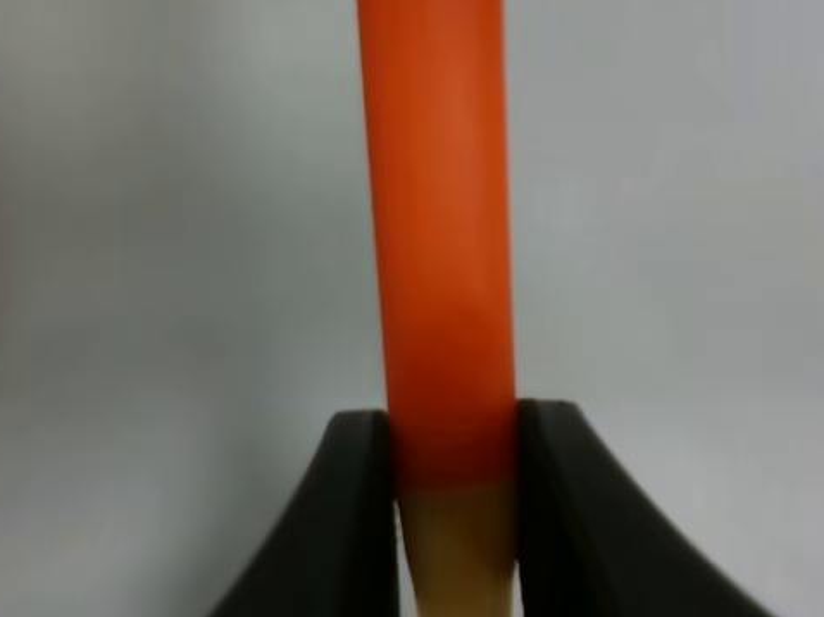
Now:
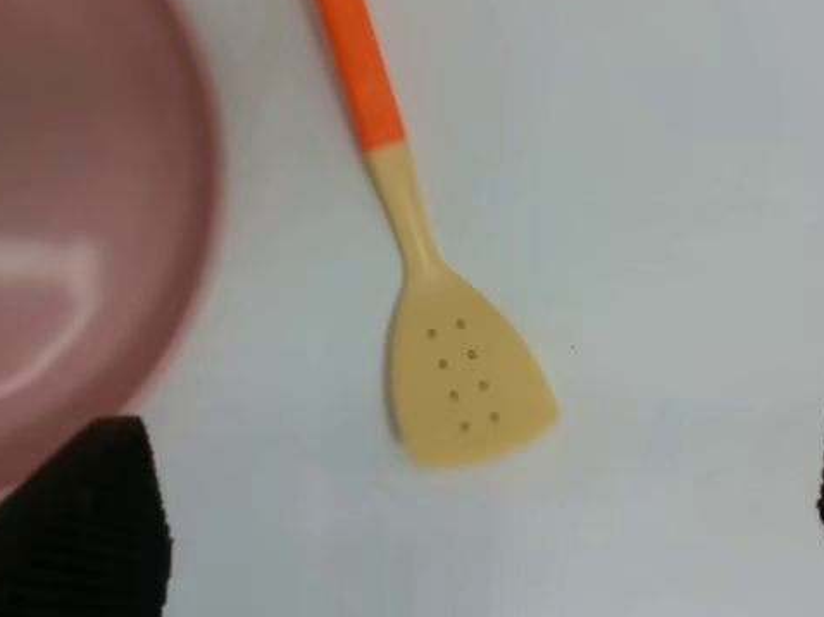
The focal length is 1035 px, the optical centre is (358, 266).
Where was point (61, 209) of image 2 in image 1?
out of view
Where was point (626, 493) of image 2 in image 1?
[709, 268]
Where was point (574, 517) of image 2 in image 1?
[644, 323]
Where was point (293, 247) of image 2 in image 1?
[129, 54]
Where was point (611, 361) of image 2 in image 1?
[638, 86]
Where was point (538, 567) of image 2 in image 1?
[610, 406]
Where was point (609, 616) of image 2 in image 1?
[729, 444]
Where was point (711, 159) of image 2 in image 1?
out of view
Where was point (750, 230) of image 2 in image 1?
out of view
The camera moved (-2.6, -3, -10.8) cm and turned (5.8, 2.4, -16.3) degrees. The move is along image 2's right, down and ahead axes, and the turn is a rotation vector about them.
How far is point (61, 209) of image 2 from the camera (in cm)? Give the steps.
Match in image 1: out of view, so can't triangulate
Estimated depth: about 31.8 cm
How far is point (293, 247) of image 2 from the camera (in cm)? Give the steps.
Match in image 1: (129, 54)
Lens distortion: small
Without the rotation = (129, 54) rotated by (-5.8, -2.4, 16.3) degrees = (142, 98)
Disparity in x = 142 - 293 = -151 px
Pixels from centre = 142 - 358 = -216 px
Depth = (focal length * move right - pixels from centre * move ahead) / disparity = (1035 * (-2.6) - (-216) * (-10.8)) / (-151) = (-2691 - 2332.8) / (-151) = -5023.8 / (-151) = 33.3 cm
